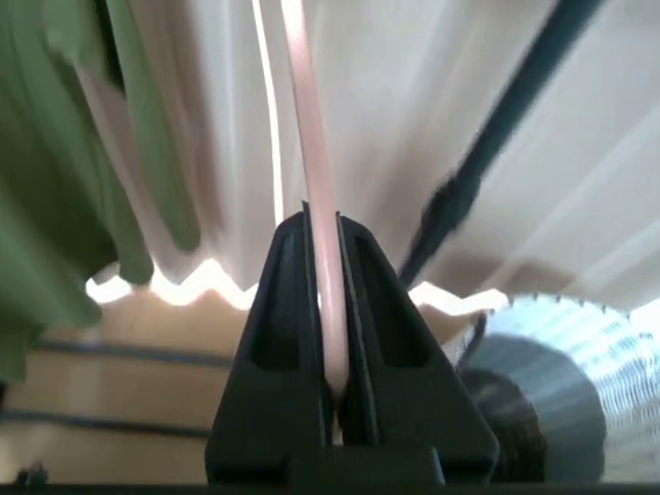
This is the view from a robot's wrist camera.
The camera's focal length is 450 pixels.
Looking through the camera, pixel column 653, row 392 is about 69.7 cm away.
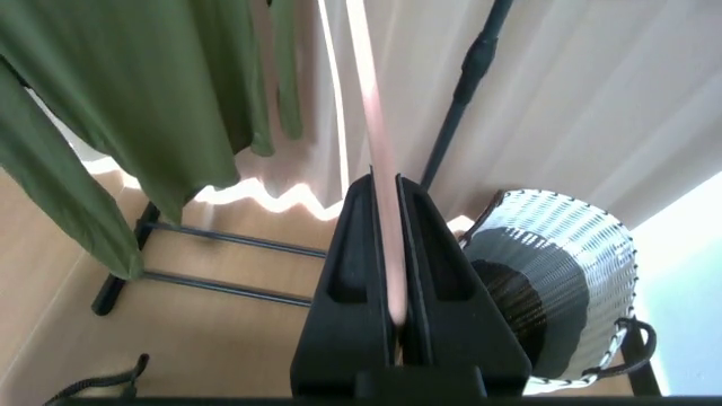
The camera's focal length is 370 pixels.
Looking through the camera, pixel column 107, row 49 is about 49.0 cm away.
